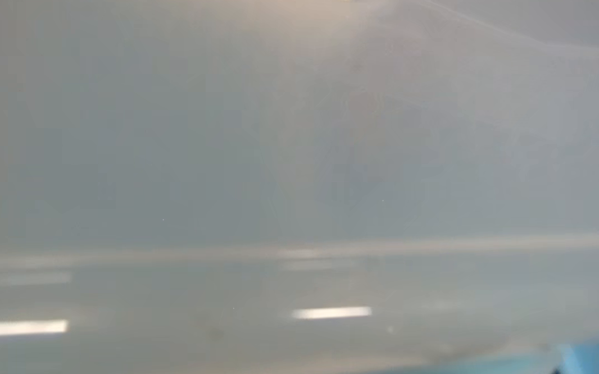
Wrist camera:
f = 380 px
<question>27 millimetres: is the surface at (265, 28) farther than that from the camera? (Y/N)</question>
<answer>Y</answer>
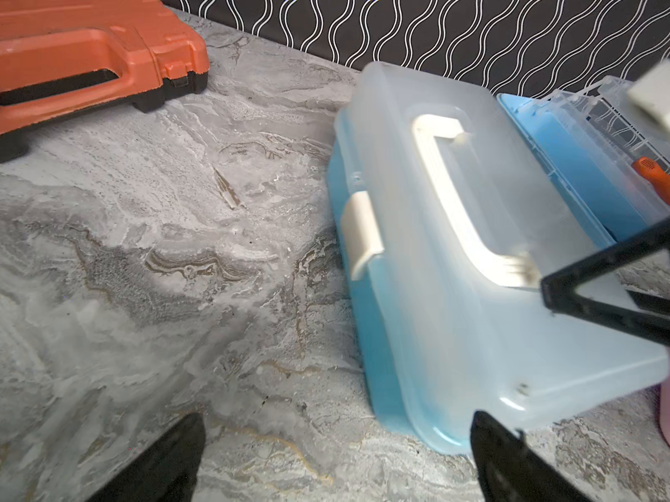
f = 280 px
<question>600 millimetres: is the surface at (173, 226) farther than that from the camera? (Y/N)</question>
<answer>N</answer>
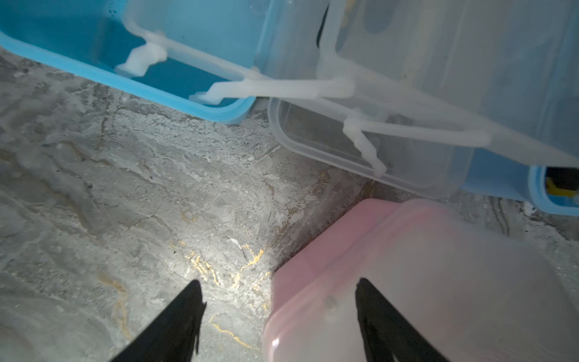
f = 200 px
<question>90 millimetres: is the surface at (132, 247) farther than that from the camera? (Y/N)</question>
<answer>Y</answer>
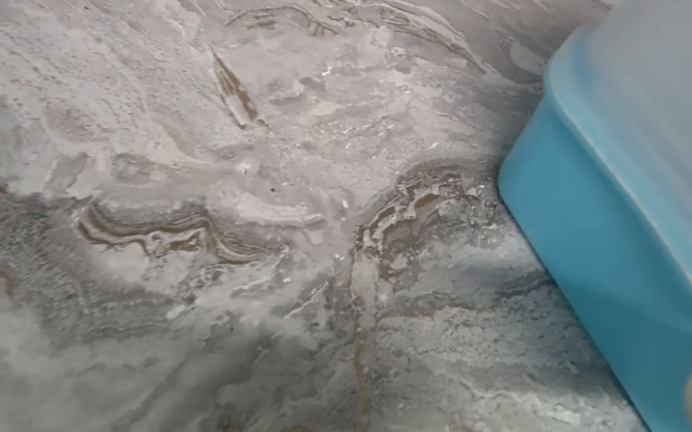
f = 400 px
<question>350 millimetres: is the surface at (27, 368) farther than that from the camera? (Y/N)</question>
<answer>N</answer>
